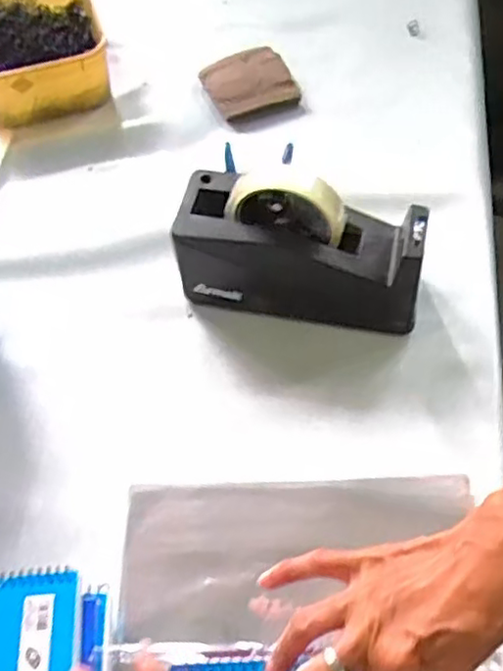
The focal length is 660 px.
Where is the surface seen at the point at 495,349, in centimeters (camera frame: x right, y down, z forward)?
(20.5, 1.2, 55.2)

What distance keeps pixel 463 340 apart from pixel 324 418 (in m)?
0.143

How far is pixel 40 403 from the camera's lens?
0.553 meters

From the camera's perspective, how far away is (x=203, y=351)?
1.872ft

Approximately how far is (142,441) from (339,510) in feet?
0.545

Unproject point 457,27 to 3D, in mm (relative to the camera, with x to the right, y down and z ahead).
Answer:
(250, -372, 815)

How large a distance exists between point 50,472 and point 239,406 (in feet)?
0.523

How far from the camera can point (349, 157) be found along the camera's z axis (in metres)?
0.697

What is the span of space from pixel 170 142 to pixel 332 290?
29.5 cm

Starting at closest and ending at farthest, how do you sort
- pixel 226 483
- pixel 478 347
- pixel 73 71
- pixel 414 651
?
pixel 414 651 < pixel 226 483 < pixel 478 347 < pixel 73 71

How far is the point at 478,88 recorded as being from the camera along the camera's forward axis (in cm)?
76.6

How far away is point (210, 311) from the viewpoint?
1.931 ft

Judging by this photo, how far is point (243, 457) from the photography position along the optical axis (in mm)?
512

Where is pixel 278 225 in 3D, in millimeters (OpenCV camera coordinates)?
(21, -86, 524)

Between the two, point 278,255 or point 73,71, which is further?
point 73,71

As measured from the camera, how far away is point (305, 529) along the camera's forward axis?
1.581ft

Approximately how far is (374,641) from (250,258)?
11.90 inches

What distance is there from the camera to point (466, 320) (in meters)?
0.572

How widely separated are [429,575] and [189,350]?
0.301 m

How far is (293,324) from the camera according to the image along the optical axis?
1.899ft

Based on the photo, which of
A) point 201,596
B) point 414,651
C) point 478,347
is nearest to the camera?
point 414,651

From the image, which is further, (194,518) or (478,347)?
(478,347)

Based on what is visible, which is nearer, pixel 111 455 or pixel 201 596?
pixel 201 596
